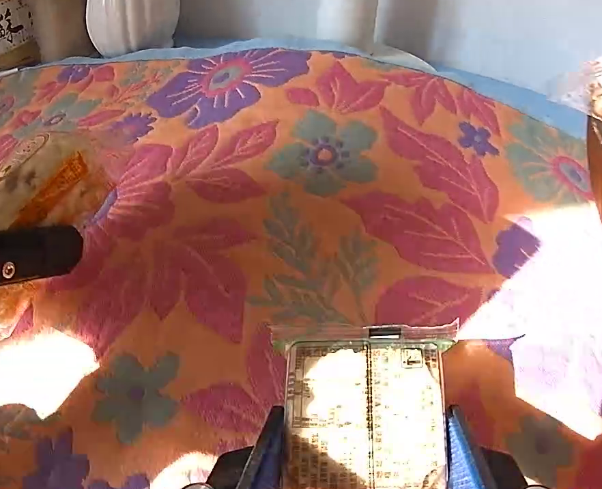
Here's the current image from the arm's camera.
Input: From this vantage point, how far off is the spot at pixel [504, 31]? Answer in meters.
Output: 0.336 m
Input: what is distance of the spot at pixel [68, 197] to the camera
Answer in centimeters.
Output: 14.8 cm
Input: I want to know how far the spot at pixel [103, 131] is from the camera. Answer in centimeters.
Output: 26.7 cm
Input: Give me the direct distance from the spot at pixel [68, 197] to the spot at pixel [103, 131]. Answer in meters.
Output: 0.141 m
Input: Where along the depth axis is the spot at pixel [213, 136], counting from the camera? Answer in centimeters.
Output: 24.9 cm
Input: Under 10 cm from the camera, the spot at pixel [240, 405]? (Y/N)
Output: N
